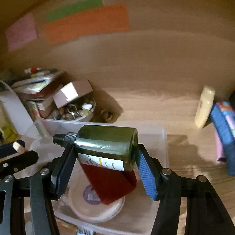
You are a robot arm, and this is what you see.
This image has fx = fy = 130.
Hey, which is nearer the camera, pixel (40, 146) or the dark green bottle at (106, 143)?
dark green bottle at (106, 143)

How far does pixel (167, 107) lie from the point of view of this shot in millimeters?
316

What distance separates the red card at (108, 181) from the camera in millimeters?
135

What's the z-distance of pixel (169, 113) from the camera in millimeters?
324

